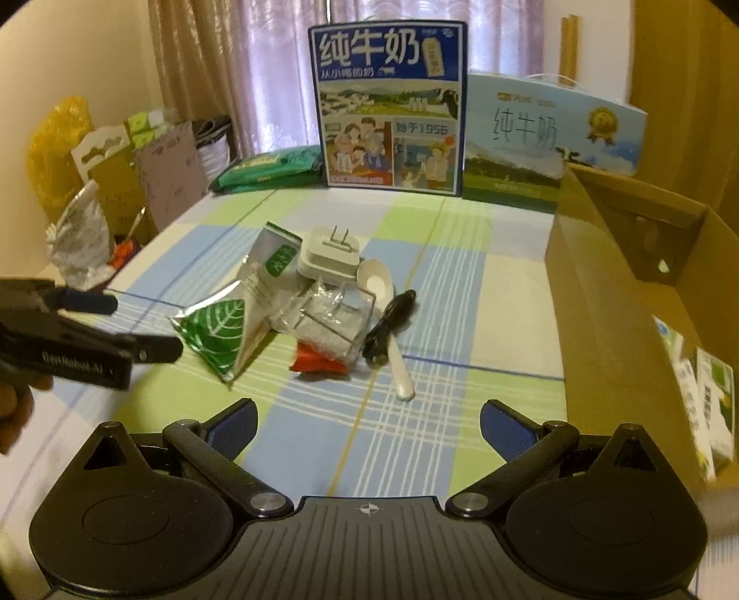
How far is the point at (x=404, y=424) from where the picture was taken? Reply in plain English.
24.9 centimeters.
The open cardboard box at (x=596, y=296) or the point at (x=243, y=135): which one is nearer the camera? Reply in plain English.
The open cardboard box at (x=596, y=296) is nearer.
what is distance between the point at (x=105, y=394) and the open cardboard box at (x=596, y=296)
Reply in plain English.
The distance is about 44.4 centimeters.
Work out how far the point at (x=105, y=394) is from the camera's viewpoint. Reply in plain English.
27.1 centimeters.
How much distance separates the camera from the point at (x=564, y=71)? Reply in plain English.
The depth is 65.3 centimeters.
